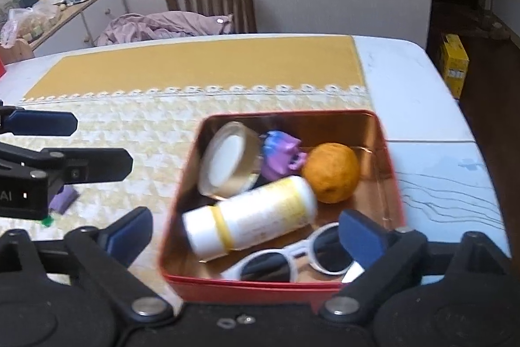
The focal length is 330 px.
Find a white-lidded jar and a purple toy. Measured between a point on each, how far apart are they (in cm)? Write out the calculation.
White-lidded jar: pixel (227, 158), depth ≈ 30.9 cm
Purple toy: pixel (280, 152), depth ≈ 30.1 cm
Gap across the image ≈ 4.9 cm
Depth gap = 30.9 - 30.1 = 0.8 cm
Total distance = √(gap across the image² + depth gap²) = √(4.9² + 0.8²) = 5.0 cm
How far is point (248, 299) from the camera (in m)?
0.212
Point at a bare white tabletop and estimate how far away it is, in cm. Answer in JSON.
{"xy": [448, 187], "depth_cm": 30.0}
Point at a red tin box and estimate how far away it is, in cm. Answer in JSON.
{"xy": [394, 182], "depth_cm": 24.3}
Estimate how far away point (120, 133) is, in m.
0.445
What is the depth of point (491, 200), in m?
0.275
